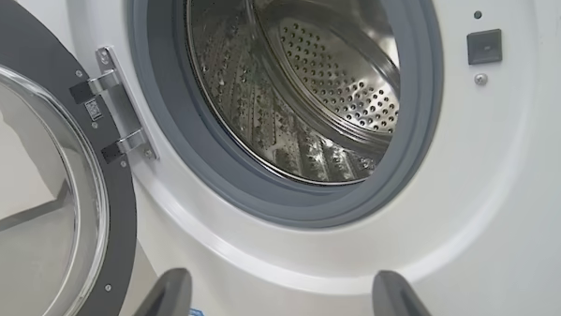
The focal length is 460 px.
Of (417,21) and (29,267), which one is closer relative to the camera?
(417,21)

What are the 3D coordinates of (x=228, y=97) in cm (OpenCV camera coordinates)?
(-8.0, -8.6, 70.4)

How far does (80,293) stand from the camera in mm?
530

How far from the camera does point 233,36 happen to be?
78.4 cm

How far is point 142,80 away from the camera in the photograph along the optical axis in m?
0.54

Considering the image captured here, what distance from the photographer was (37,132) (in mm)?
512

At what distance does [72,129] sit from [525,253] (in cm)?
47.4

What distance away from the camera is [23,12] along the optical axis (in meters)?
0.50

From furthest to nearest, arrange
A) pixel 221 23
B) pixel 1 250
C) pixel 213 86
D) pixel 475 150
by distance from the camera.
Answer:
1. pixel 221 23
2. pixel 213 86
3. pixel 1 250
4. pixel 475 150

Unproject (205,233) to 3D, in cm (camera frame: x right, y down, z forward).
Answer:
(-10.1, 9.9, 60.0)

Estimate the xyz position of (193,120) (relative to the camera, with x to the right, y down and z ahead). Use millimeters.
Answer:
(-108, -44, 576)

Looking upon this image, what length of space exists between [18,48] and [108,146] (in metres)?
0.13

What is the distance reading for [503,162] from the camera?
1.204ft

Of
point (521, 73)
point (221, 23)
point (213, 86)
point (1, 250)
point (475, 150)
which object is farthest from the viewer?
point (221, 23)

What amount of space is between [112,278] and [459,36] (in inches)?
18.28

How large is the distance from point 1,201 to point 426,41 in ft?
1.48

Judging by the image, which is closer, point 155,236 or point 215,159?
point 215,159

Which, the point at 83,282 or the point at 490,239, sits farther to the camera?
the point at 83,282

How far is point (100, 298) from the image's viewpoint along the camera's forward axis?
0.55 meters

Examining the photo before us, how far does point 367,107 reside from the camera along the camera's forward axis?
2.615ft

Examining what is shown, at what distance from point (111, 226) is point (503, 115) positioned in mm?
441

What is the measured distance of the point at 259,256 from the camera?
0.57 metres

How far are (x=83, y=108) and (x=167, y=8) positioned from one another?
14.4 cm
